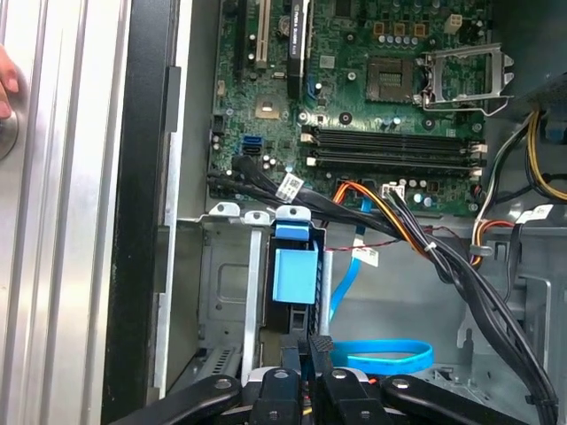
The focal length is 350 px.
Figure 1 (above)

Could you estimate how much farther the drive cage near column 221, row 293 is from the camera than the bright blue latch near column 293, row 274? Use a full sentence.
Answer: The extra depth of the drive cage near column 221, row 293 over the bright blue latch near column 293, row 274 is 158 millimeters.
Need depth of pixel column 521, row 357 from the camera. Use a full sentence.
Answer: The estimated depth of pixel column 521, row 357 from the camera is 204 millimeters.
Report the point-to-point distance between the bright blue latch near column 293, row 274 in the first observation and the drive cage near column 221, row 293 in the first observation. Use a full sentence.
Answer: The actual distance between the bright blue latch near column 293, row 274 in the first observation and the drive cage near column 221, row 293 in the first observation is close to 175 millimeters.
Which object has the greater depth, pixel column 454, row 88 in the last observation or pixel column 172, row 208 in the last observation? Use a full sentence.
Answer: Between pixel column 454, row 88 in the last observation and pixel column 172, row 208 in the last observation, the greater distance from the camera belongs to pixel column 454, row 88 in the last observation.
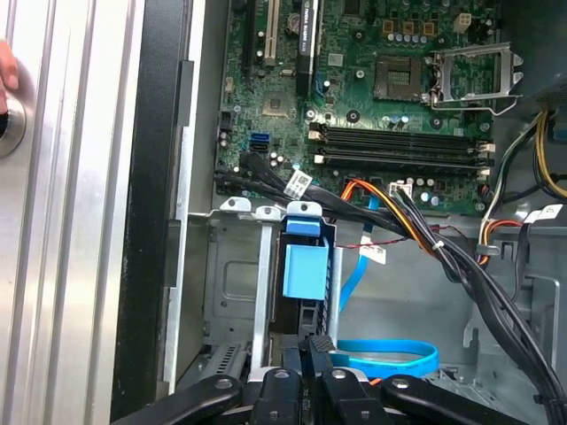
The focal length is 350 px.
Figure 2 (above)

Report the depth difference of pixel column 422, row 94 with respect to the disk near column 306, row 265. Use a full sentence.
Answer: Along the optical axis, pixel column 422, row 94 is offset behind the disk near column 306, row 265 by 140 millimeters.
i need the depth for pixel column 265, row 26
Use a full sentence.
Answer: The estimated depth of pixel column 265, row 26 from the camera is 322 millimeters.
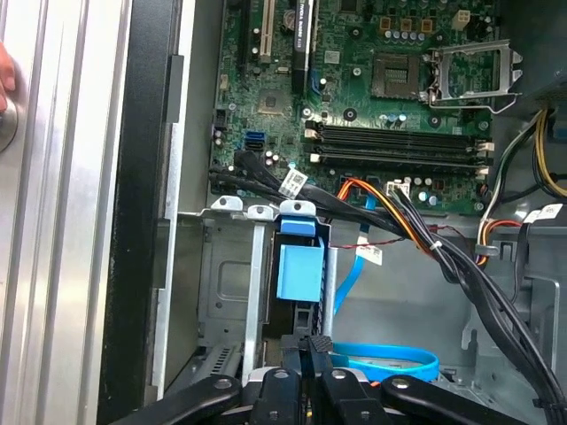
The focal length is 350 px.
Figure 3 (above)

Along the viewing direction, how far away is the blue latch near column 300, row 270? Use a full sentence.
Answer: The range from the camera to the blue latch near column 300, row 270 is 172 millimeters.
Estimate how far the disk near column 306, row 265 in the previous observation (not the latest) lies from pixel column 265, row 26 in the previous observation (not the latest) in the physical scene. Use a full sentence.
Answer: The straight-line distance between pixel column 265, row 26 in the previous observation (not the latest) and the disk near column 306, row 265 in the previous observation (not the latest) is 248 millimeters.
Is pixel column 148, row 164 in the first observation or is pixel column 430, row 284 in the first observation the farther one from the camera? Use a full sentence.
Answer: Of pixel column 148, row 164 in the first observation and pixel column 430, row 284 in the first observation, the one farther from the camera is pixel column 430, row 284 in the first observation.
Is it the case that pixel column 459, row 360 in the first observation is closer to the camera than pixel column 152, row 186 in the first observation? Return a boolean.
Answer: False
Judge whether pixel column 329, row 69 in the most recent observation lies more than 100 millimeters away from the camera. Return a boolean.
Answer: True
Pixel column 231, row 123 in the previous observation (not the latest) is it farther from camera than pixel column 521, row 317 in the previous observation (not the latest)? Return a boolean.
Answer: True
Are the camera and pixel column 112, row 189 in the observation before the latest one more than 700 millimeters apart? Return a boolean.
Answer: False
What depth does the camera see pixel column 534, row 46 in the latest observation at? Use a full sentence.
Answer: From where the picture was taken, pixel column 534, row 46 in the latest observation is about 273 millimeters away.
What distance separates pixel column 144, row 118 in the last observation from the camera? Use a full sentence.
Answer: The scene depth at pixel column 144, row 118 in the last observation is 158 millimeters.
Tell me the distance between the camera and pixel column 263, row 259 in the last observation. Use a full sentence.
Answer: The image puts pixel column 263, row 259 in the last observation at a depth of 176 millimeters.
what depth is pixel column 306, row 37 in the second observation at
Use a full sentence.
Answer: The range from the camera to pixel column 306, row 37 in the second observation is 253 millimeters.
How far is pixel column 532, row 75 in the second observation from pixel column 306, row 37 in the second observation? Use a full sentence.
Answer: A string stretched from pixel column 532, row 75 in the second observation to pixel column 306, row 37 in the second observation would measure 184 millimeters.
